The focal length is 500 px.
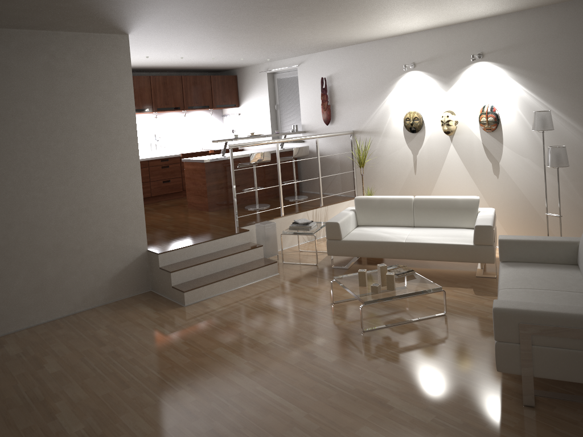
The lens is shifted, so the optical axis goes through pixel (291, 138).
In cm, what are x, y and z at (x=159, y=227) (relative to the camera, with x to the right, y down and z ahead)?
(-176, 118, 663)

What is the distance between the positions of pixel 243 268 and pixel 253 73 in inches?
189

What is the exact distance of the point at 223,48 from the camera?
6929 mm

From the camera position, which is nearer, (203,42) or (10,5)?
(10,5)

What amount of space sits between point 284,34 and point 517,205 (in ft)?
11.3

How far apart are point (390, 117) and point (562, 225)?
103 inches

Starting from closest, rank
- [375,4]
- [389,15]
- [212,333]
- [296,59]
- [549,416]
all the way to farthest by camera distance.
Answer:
[549,416] → [212,333] → [375,4] → [389,15] → [296,59]

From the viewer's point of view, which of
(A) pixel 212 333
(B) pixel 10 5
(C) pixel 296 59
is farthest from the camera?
(C) pixel 296 59

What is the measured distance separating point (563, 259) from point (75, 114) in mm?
4705

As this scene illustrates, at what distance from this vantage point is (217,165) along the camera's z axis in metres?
7.59

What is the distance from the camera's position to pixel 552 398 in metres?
3.00

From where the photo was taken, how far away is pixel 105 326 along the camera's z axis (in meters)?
4.59

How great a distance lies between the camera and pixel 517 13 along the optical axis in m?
5.70

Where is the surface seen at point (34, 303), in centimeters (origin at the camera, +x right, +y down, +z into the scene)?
(-244, 156, 473)

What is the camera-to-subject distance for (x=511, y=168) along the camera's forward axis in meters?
5.92

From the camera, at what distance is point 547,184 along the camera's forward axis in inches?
221

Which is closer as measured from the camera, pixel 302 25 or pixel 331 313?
pixel 331 313

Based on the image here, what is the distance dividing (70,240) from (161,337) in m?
1.46

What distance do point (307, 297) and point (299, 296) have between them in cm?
9

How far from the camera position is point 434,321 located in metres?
4.18

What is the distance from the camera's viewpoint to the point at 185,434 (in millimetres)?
2913

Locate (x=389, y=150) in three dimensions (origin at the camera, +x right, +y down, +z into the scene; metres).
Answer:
(1.42, 0.17, 7.25)

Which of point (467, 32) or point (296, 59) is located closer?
point (467, 32)
